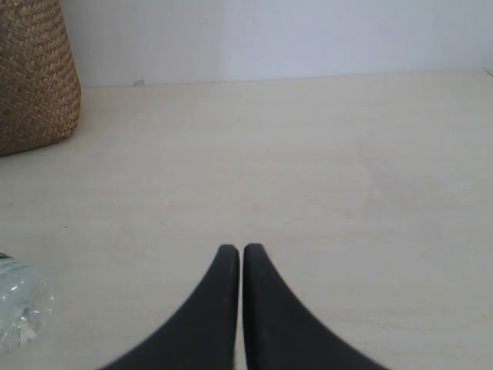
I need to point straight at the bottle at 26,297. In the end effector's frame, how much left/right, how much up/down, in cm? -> Left: 18.3 cm and down: 14.2 cm.
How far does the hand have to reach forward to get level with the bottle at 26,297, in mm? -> 168 mm.
